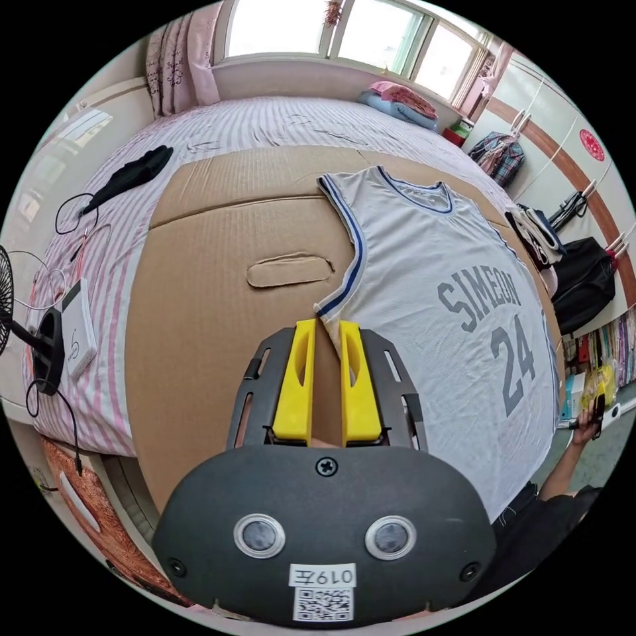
Q1. What's the camera's distance to point <236, 297> (millimetres)? No need to be exact. Tell me briefly.
A1. Roughly 237 mm from the viewpoint.

Q2. Where along the depth axis is point <344, 189>, counting from the camera (millimetres)? No need to be exact. Tell me briefly.
A2. 328 mm from the camera.

Q3. Give the depth of point <246, 295> relative to the camera. I need it in millimetres. No need to be exact. Tell me briefly.
A3. Somewhere near 240 mm.

Q4. Report the depth value at point <314, 259>. I need it in millimetres. No need to be exact. Answer in a sentence.
A4. Its depth is about 274 mm.

Q5. Okay, point <180, 446> versus point <356, 169>: which one's closer to the camera? Answer in a sentence.
A5. Point <180, 446> is in front.

Q6. distance camera point <392, 293>
I need it in millimetres. No need to be exact. Tell me briefly.
A6. About 269 mm from the camera.

Q7. Point <180, 446> to point <246, 295>, how far (millimetres)? No need to be exact. Tell me briefly.
A7. Approximately 221 mm.

